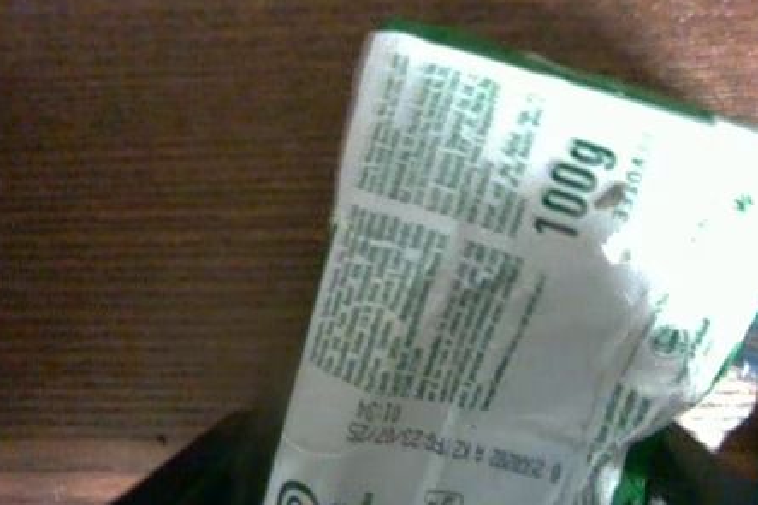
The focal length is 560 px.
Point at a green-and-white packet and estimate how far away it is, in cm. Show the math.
Pixel: (568, 219)
Edges: (322, 281), (719, 371)
Span in pixels = sqrt((719 - 322)^2 + (371 - 281)^2) = 407 px
Actual span ≈ 4.9 cm
Depth = focal length * actual span / span in pixels = 560 * 4.9 / 407 = 6.7 cm
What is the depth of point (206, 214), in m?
0.09
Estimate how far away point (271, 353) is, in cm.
9.6
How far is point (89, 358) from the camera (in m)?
0.10
